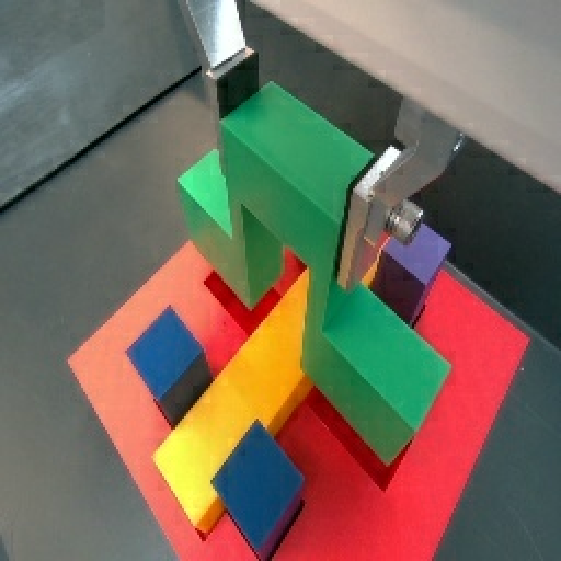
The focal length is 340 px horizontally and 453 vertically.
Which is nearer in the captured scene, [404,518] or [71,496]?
[404,518]

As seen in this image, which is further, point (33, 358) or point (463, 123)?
point (33, 358)

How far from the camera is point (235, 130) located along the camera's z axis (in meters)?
0.139

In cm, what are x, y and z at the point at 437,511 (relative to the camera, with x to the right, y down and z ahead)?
(9.2, 9.8, 19.2)

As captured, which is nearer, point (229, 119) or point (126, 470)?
point (229, 119)

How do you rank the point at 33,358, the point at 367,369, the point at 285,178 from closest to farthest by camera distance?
the point at 285,178 → the point at 367,369 → the point at 33,358

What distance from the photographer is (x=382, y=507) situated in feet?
0.634

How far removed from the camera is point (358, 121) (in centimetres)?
36.3

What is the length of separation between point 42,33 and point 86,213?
0.553ft

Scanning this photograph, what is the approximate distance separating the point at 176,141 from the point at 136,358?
0.290 metres

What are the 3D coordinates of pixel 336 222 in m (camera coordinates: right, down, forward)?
(0.021, -0.015, 0.117)

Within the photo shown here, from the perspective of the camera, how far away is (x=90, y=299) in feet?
1.058

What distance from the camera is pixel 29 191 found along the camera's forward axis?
39.0cm

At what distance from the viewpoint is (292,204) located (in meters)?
0.131

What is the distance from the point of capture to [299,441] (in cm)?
21.0

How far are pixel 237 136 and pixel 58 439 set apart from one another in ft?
0.804

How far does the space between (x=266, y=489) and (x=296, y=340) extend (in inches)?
2.94

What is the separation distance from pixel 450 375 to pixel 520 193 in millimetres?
122

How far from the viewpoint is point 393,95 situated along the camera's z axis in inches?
12.46

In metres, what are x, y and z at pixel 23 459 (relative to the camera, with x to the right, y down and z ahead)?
(-0.194, 0.104, 0.262)

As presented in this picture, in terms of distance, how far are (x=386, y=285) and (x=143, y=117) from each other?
14.32 inches

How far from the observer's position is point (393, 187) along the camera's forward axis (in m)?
0.101

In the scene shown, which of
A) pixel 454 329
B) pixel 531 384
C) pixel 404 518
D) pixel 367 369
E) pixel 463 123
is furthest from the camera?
pixel 531 384
